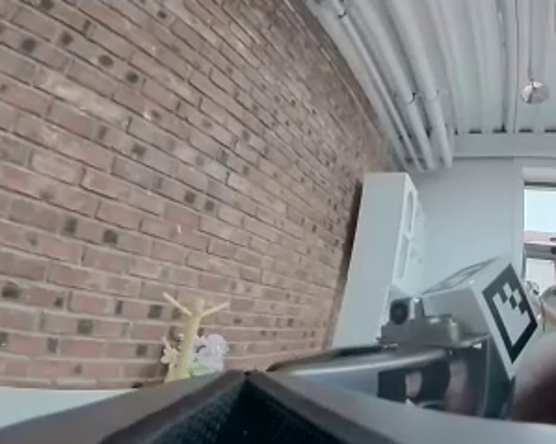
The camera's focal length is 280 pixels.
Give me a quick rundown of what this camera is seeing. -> It's an indoor room with a long brick wall on the left and a white ceiling with exposed pipes. A pale wooden branched stand with flowers by it sits low in front of the brick, and a tall white cabinet stands further along. Dark gripper parts fill the bottom edge, with a metal mechanism and a black and white marker at the right.
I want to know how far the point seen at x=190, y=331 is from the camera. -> 16.8 inches
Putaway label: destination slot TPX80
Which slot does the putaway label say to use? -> TPX80
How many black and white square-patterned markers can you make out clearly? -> There is one.
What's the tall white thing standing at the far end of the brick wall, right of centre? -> It looks like a tall white cabinet.
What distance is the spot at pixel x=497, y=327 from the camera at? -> 5.6 inches
